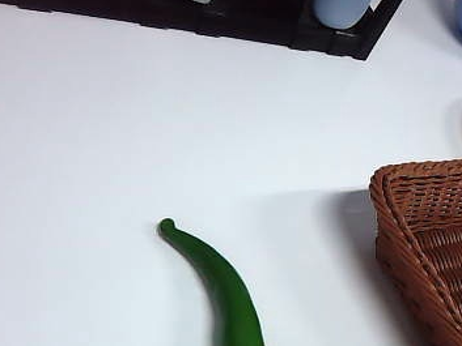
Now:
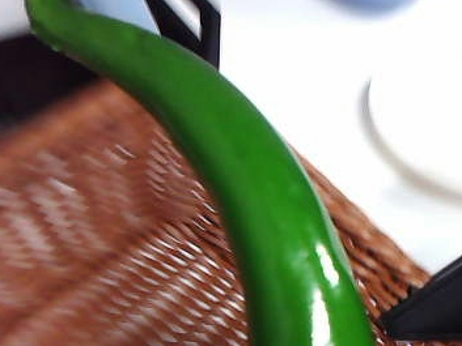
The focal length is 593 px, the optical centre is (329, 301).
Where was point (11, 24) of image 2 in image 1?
out of view
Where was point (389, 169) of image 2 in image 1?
out of view
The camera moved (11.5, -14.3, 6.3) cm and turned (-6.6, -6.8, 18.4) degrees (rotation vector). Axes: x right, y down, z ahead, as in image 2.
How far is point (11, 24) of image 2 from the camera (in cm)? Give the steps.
Match in image 1: out of view, so can't triangulate
Depth: about 54.1 cm
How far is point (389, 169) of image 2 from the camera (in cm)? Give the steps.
Match in image 1: out of view, so can't triangulate
Depth: about 52.5 cm
